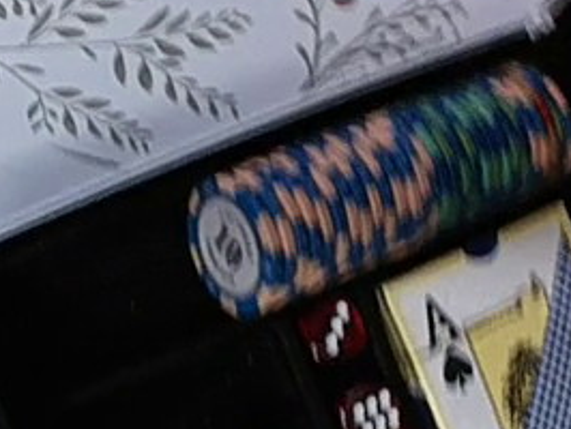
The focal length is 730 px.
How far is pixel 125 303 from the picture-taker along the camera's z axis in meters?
0.210

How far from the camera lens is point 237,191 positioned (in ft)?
0.639

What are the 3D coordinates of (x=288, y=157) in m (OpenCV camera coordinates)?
(0.001, -0.015, 0.198)

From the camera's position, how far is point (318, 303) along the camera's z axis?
0.209 m

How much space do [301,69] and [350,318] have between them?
0.289 feet

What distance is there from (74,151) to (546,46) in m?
0.155

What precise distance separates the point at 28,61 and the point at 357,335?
5.49 inches

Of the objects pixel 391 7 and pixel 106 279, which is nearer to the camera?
pixel 106 279

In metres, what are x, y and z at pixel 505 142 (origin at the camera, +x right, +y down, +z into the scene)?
(0.063, -0.021, 0.203)

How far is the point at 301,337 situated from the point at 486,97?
8.8 centimetres

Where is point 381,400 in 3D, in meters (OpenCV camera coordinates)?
(0.028, 0.052, 0.202)

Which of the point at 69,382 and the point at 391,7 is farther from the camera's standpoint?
the point at 391,7

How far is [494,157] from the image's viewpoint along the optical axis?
202 millimetres

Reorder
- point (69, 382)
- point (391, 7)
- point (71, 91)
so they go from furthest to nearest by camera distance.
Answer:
point (391, 7) > point (71, 91) > point (69, 382)

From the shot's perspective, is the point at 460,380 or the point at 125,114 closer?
the point at 460,380

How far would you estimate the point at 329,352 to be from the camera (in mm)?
206

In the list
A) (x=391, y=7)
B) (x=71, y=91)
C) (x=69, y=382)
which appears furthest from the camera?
(x=391, y=7)

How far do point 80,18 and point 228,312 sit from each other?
0.373 feet

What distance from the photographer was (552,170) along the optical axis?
0.690ft

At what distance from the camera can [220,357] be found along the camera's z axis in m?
0.204

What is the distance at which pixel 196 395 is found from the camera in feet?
0.661

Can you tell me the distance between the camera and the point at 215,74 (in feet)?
0.788

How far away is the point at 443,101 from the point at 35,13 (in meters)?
0.139
